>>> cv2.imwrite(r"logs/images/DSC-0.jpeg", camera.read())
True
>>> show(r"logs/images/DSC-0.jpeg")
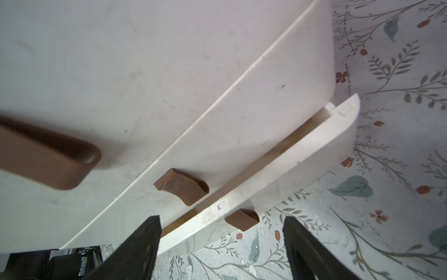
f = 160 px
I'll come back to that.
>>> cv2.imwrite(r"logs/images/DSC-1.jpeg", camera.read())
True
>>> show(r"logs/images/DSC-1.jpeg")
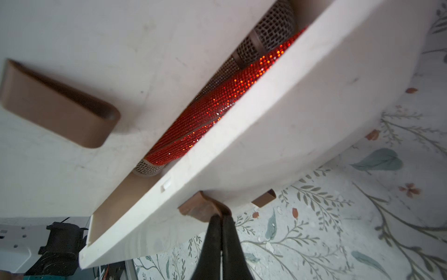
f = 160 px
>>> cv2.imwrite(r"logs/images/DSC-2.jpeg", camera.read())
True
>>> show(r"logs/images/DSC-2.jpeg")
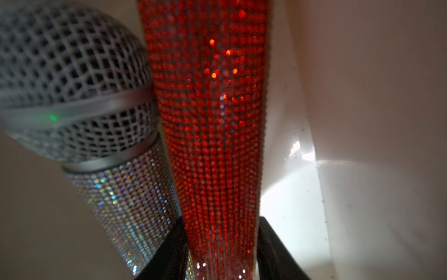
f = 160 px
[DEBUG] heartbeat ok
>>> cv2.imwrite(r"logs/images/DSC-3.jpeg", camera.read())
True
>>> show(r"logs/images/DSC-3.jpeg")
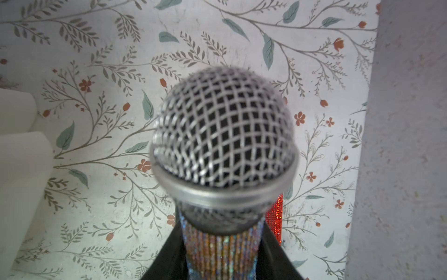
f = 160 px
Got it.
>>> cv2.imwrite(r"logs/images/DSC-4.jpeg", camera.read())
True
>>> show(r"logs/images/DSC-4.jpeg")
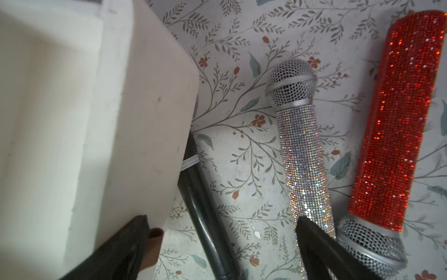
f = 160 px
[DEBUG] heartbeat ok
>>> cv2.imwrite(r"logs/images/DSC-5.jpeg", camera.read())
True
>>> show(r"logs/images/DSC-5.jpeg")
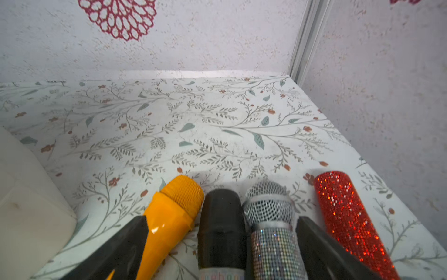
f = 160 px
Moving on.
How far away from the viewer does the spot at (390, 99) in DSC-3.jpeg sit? 9.5 inches
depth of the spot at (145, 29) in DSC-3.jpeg 7.1 inches
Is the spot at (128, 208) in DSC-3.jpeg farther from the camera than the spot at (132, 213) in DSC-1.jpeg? yes
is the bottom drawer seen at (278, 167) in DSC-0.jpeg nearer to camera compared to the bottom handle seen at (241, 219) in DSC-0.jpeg yes
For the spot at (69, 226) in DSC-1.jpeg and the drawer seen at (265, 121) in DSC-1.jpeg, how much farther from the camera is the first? 11.7 inches
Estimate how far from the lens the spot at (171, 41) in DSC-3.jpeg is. 7.2 inches
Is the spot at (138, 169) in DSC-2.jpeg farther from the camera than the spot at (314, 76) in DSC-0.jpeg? no
